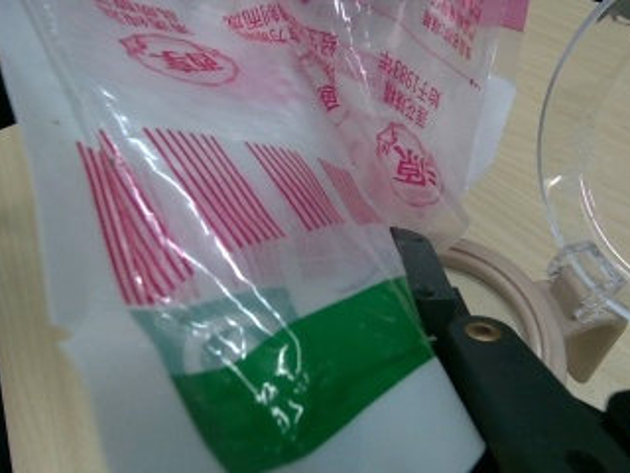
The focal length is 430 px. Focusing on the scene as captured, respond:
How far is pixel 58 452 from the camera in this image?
217 mm

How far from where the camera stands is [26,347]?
0.261 metres

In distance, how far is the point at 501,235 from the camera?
0.831 feet

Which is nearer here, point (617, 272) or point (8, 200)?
point (617, 272)

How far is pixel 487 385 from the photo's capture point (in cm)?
5.9

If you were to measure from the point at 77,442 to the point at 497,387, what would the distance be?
0.229 meters

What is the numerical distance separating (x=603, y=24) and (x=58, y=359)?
0.291 m

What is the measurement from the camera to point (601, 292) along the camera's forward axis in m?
0.107

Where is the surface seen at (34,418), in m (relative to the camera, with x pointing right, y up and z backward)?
(-0.144, -0.094, -0.231)

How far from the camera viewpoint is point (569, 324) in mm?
123

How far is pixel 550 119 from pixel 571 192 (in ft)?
0.074

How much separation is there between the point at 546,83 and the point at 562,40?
0.078 meters

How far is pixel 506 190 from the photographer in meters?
0.276

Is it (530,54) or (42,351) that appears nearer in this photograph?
(42,351)

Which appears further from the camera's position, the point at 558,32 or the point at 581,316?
the point at 558,32

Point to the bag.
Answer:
[258,245]

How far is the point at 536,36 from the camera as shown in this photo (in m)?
0.392

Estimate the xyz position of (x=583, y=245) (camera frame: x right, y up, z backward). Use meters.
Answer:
(0.077, -0.003, -0.117)
